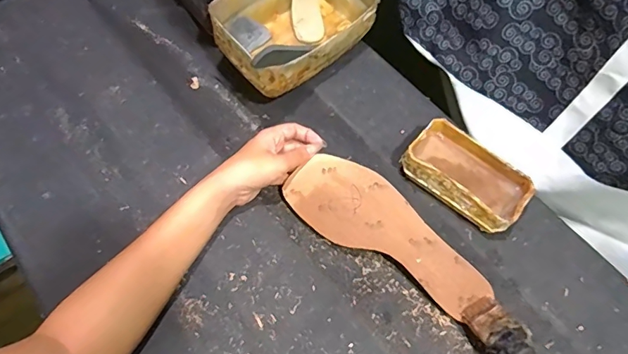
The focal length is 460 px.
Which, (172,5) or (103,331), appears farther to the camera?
(172,5)

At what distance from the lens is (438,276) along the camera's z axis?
1.510 feet

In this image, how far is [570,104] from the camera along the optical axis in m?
0.551

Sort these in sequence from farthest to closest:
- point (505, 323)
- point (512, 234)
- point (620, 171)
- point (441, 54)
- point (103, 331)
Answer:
point (441, 54) > point (620, 171) > point (512, 234) > point (505, 323) > point (103, 331)

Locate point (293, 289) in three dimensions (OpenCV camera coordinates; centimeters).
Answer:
(-2.0, 11.0, 44.8)

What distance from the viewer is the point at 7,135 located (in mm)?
498

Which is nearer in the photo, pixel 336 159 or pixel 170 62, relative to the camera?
pixel 336 159

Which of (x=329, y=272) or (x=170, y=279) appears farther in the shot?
(x=329, y=272)

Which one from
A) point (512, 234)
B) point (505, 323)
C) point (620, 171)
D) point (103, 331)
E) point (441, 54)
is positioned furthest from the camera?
point (441, 54)

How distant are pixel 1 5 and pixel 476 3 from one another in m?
0.598

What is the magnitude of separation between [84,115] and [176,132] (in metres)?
0.107

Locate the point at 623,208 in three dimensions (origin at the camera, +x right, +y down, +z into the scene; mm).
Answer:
(401, 41, 595)

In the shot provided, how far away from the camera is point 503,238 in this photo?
480 mm

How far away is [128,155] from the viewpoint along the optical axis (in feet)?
1.653

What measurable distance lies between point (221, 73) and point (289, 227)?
238mm

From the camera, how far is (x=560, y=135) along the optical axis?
57.6 centimetres

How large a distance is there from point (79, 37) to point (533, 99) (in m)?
0.571

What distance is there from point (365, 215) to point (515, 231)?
159 mm

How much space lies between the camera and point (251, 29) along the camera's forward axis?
0.562 m

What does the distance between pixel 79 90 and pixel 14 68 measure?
0.090 meters

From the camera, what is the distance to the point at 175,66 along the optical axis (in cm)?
58.2

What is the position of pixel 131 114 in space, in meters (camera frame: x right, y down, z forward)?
(-0.210, -0.072, 0.528)

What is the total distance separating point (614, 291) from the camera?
462 millimetres
